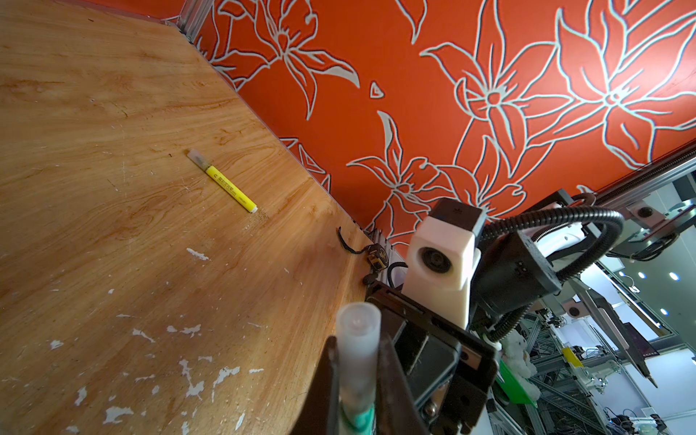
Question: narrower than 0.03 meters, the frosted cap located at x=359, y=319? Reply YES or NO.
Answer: YES

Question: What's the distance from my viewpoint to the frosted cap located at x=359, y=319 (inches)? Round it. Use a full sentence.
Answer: The frosted cap located at x=359, y=319 sits 3 inches from the camera.

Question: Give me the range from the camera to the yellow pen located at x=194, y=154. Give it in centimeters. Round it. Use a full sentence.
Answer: The camera sees the yellow pen located at x=194, y=154 at a depth of 40 centimeters.

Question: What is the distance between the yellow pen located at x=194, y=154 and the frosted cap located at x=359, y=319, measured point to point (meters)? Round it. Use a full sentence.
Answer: The actual distance between the yellow pen located at x=194, y=154 and the frosted cap located at x=359, y=319 is close to 0.43 meters.

